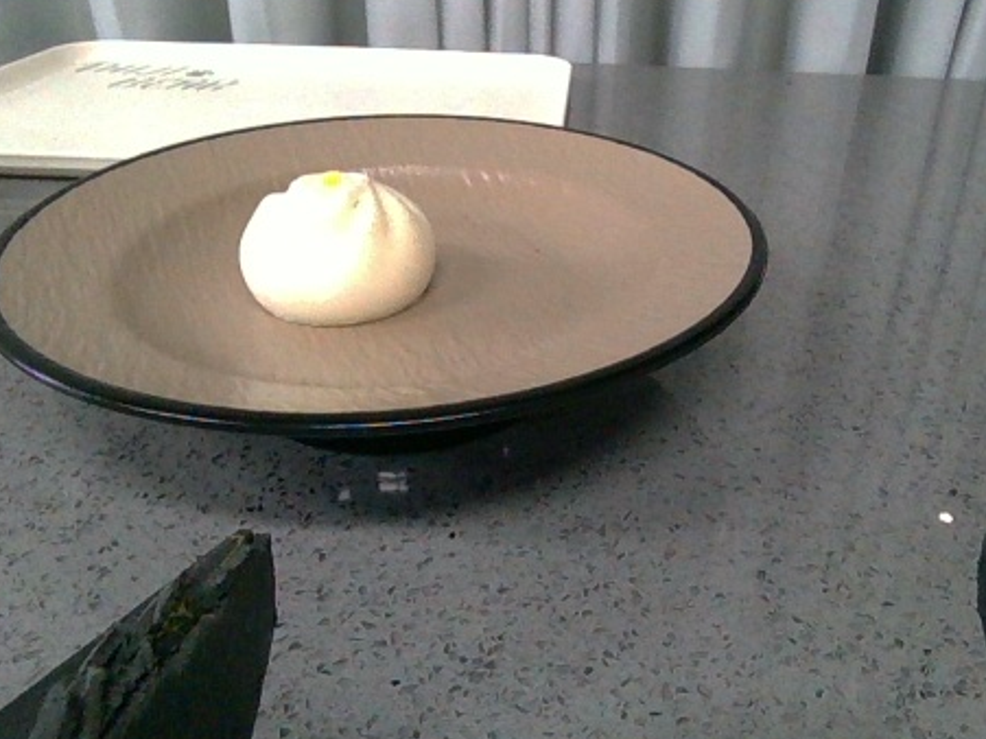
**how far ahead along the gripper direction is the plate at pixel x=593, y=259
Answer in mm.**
194 mm from the fingertips.

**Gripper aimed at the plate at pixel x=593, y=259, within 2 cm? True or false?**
false

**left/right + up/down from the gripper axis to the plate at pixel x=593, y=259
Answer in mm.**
It's 11 mm right and 46 mm down in the gripper's frame.

